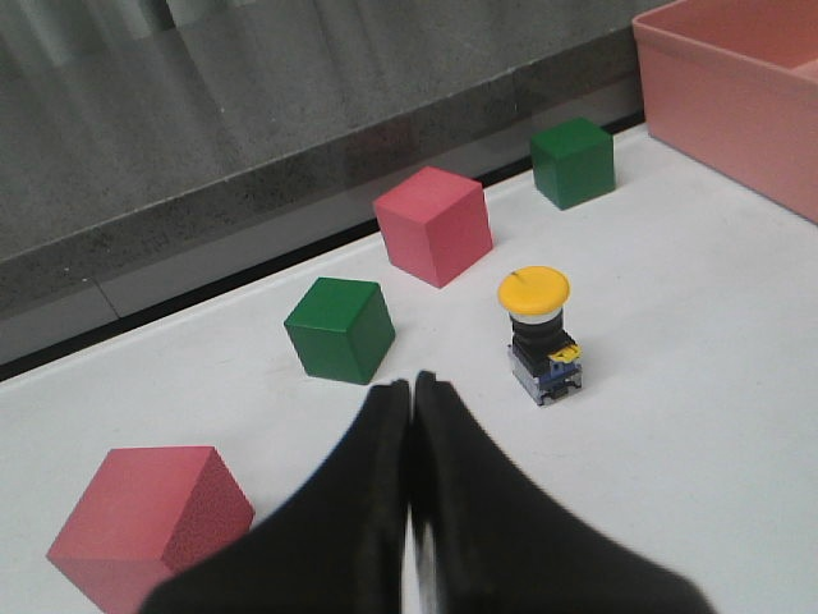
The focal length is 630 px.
teleop here, will the green cube at (339, 326) fit between the pads at 10 cm open? Format: JSON

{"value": true}

Is the pink bin at (729, 67) farther from the camera than the pink cube at (157, 508), or is it the other way around? Format: JSON

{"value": "pink bin"}

